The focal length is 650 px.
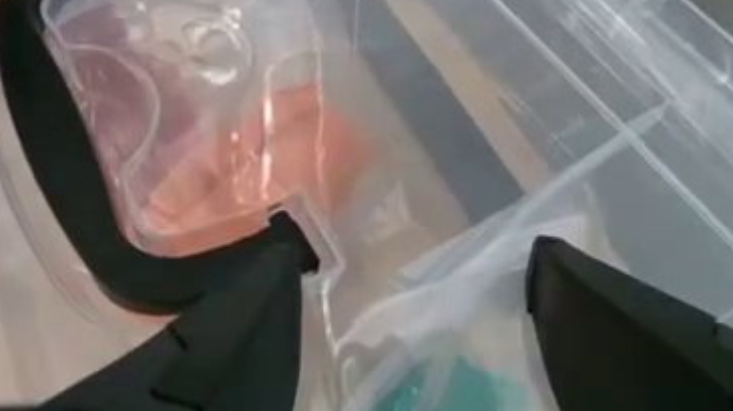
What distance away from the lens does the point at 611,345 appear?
81 millimetres

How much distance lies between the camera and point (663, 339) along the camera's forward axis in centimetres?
7.3

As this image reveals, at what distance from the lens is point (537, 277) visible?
10.6cm

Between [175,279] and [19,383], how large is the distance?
0.075m

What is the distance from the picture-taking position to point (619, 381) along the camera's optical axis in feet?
0.263

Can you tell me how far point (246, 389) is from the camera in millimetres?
76

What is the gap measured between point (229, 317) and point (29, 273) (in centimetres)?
24.3

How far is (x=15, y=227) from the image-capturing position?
29.2cm

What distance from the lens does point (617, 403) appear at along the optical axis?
0.081m

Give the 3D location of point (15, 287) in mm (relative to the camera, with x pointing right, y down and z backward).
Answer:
(-151, 35, -279)

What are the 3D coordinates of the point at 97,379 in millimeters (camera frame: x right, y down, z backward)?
(-26, 17, -64)

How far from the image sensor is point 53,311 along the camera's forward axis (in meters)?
0.274

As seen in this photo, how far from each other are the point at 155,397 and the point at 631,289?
61mm

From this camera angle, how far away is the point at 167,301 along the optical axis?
0.256m

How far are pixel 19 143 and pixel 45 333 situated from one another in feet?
0.322

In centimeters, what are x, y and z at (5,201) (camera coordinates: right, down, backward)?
(-16.7, -0.2, -29.8)
